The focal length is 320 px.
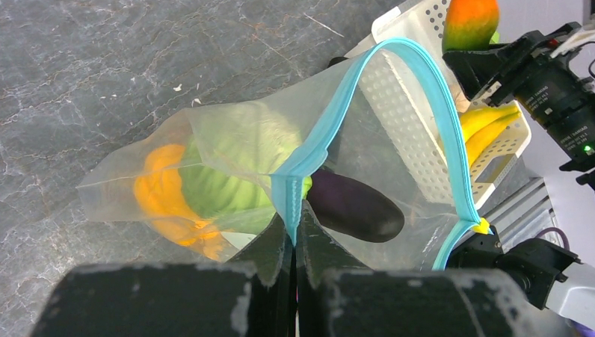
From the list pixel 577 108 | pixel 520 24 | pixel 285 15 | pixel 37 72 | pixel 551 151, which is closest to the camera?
pixel 37 72

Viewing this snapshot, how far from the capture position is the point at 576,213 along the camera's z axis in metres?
0.653

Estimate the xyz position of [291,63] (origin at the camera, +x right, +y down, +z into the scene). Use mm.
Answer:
(-8, -142, 434)

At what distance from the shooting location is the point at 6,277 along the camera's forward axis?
0.944 feet

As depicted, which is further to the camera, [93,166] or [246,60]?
[246,60]

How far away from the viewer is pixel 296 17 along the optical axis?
44.3 cm

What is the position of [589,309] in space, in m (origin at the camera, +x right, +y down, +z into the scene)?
(0.346, 0.168, 0.379)

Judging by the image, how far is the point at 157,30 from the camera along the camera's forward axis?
0.361 meters

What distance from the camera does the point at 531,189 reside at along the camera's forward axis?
2.165 ft

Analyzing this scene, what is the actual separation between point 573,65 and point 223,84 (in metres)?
0.611

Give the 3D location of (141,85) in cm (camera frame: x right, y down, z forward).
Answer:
(-16.9, -9.0, 34.9)

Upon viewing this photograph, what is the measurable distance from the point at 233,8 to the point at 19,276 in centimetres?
36.1

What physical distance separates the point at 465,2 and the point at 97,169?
18.11 inches

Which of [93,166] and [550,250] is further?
[550,250]

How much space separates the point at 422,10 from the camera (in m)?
0.531

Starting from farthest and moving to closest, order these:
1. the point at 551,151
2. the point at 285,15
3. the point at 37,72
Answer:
the point at 551,151, the point at 285,15, the point at 37,72

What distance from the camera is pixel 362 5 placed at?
49.9 centimetres

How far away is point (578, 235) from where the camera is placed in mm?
666

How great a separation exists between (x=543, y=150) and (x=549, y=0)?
0.286 m

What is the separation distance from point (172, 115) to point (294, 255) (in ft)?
1.033

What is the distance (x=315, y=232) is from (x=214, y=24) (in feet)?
1.200

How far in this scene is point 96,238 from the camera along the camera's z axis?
1.050 ft

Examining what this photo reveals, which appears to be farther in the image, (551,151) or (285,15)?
(551,151)
